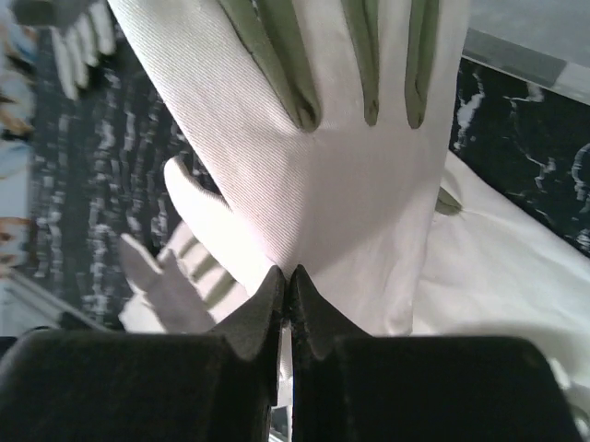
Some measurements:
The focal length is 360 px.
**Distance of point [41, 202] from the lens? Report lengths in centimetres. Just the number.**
64.0

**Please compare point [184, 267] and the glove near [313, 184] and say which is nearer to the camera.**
glove near [313, 184]

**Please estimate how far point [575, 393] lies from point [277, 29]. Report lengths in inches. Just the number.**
12.4

